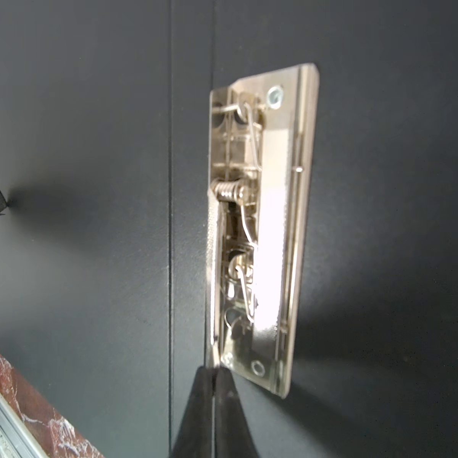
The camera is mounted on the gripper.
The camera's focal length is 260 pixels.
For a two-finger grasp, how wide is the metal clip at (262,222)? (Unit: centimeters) 3.4 cm
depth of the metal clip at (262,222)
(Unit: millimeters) 86 mm
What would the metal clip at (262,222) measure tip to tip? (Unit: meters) 0.100 m
